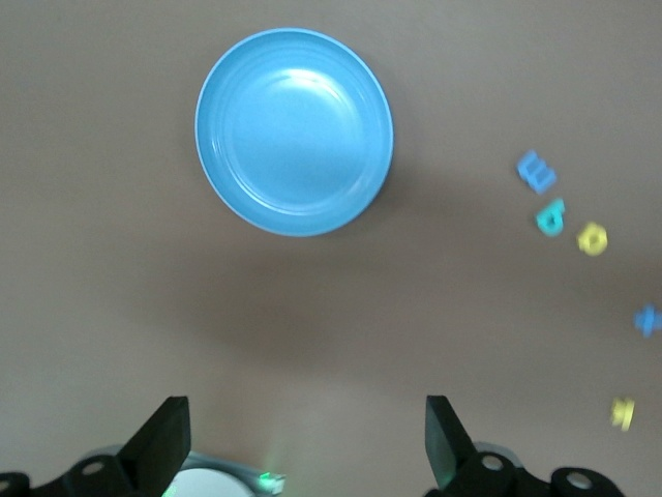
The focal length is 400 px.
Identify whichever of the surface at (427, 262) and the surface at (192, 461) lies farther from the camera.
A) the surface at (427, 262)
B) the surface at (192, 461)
B
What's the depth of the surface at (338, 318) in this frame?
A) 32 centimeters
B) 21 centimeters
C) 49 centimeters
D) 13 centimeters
C
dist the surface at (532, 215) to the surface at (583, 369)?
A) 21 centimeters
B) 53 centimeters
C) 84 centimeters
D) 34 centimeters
A
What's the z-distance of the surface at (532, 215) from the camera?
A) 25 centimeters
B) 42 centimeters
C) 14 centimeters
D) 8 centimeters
B
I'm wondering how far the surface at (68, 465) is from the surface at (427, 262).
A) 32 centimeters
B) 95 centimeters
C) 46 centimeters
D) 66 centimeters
D
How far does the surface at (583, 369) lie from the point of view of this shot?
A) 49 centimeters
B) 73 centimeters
A
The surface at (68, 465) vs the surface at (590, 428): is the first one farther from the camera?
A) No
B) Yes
B
